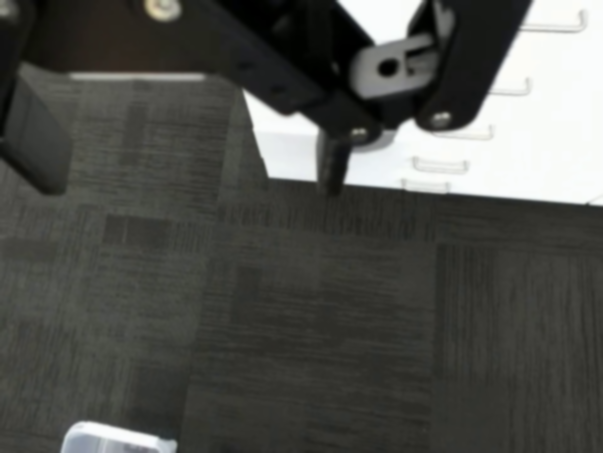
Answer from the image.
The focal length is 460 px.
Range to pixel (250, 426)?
115.9 centimeters
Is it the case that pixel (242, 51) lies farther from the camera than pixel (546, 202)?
no
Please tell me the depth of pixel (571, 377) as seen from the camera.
116.0 centimeters
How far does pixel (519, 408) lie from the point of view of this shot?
114.6 centimeters
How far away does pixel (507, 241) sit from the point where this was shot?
125.6 centimeters
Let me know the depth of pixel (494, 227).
126.7 centimeters
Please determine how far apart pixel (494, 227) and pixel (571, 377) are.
40.5 centimeters
